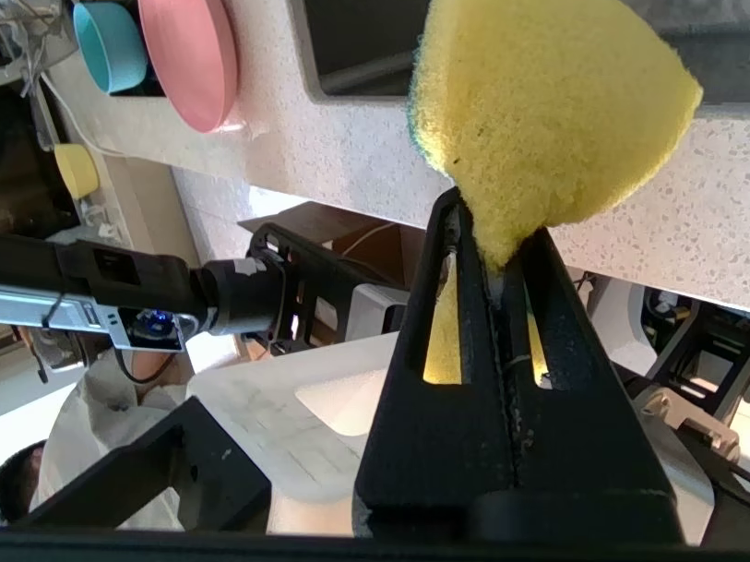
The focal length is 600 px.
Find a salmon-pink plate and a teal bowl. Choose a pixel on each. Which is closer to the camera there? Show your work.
Salmon-pink plate: pixel (181, 6), depth ≈ 66.2 cm
Teal bowl: pixel (107, 32), depth ≈ 75.2 cm
Compare the depths: 66.2 < 75.2
Closer: salmon-pink plate
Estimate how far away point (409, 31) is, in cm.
60.8
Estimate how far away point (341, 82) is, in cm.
55.5
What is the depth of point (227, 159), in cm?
73.3
